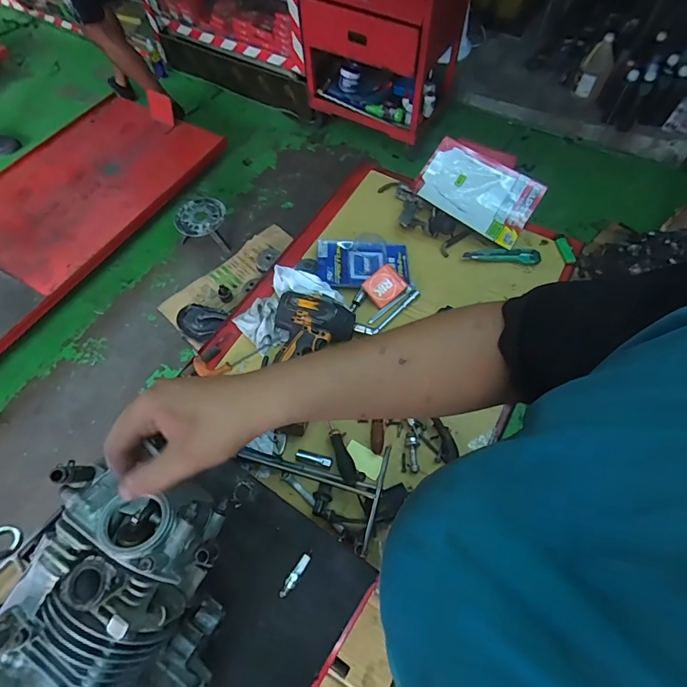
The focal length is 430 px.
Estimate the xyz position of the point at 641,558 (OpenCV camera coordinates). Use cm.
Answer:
(13.0, 9.4, 18.7)

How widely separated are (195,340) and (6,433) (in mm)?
724

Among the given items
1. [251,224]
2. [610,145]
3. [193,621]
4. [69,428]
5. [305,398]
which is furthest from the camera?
[610,145]

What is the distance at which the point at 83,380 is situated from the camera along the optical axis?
5.237 ft

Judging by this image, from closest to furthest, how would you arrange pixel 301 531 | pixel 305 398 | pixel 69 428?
1. pixel 305 398
2. pixel 301 531
3. pixel 69 428

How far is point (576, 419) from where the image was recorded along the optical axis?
255 mm

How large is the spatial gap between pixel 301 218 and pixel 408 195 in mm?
1068

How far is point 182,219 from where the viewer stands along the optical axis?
72.50 inches

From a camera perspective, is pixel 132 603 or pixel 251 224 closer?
pixel 132 603

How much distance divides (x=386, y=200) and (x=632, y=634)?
1.003m

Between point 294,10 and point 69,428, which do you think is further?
point 294,10

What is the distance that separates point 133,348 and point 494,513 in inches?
65.55

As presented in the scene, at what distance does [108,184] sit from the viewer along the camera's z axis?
1895mm

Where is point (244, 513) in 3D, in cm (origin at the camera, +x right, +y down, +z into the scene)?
(-13.1, 22.5, 56.8)

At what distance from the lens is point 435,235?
39.45 inches

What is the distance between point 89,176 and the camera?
191.6 centimetres

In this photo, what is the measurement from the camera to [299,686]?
49.1 cm

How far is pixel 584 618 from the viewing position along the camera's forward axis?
195 millimetres

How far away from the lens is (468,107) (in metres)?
2.254

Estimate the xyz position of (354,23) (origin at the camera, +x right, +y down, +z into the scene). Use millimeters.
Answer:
(46, -1295, 1738)

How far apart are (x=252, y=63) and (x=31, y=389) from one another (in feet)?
6.147

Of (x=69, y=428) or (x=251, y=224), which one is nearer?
(x=69, y=428)

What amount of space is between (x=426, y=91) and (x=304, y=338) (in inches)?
66.38
